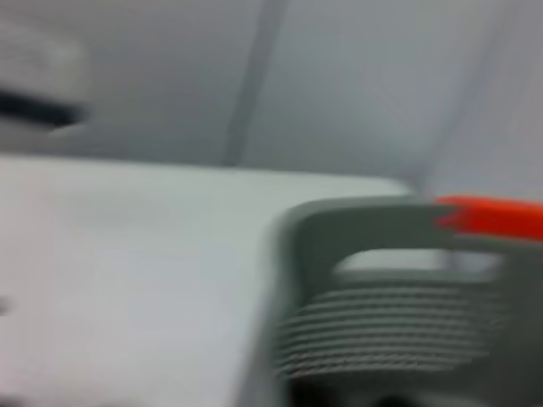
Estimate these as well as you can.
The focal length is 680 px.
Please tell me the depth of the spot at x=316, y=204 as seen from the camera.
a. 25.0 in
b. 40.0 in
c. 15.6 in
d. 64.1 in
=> c.
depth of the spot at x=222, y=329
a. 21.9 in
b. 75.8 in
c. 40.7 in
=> a.
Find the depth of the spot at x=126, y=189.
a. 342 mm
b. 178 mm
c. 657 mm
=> c.
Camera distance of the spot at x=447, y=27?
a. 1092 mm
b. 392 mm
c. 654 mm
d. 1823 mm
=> c.
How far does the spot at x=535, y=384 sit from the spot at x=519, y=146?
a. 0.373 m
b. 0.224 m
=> b.
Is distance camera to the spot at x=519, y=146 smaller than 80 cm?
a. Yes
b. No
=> a.
